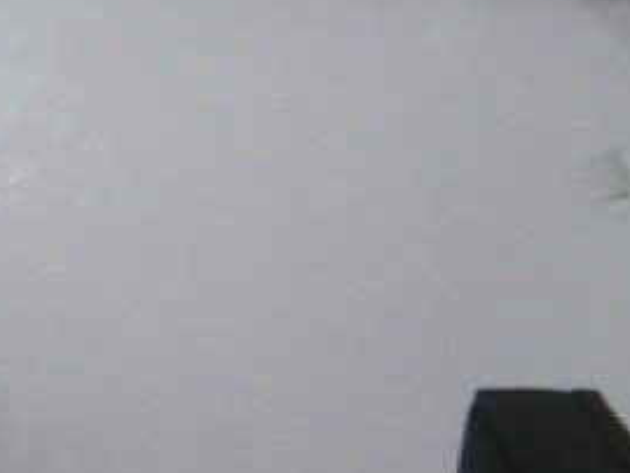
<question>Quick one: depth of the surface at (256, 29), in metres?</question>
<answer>0.378 metres</answer>
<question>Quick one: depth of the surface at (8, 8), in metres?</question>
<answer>0.374 metres</answer>
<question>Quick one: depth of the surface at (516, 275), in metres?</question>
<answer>0.355 metres</answer>
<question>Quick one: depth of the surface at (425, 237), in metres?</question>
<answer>0.357 metres</answer>
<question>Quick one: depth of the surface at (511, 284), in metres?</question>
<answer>0.354 metres</answer>
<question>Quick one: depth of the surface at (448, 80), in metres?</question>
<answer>0.376 metres</answer>
